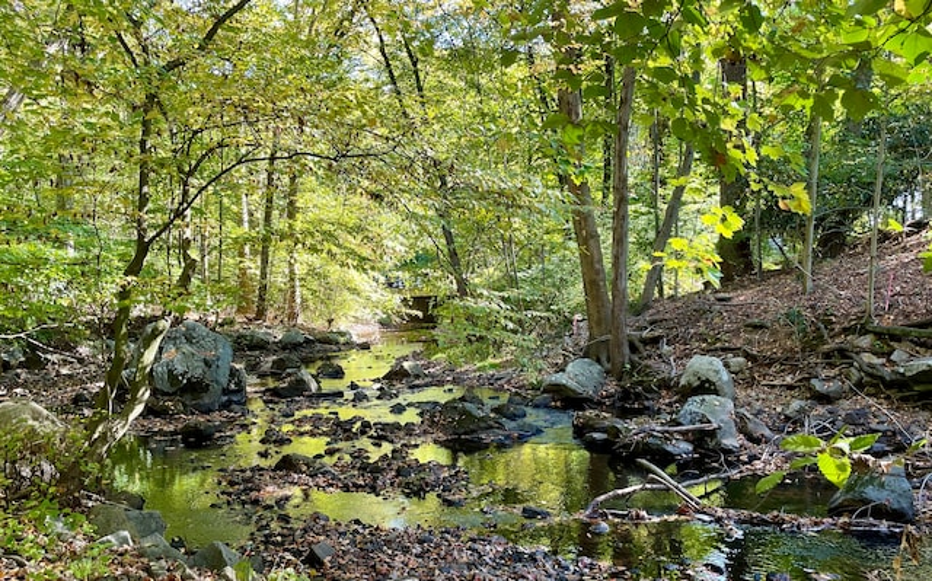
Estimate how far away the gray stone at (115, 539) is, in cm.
395.3
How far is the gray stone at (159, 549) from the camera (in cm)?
404.3
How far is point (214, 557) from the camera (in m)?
4.266
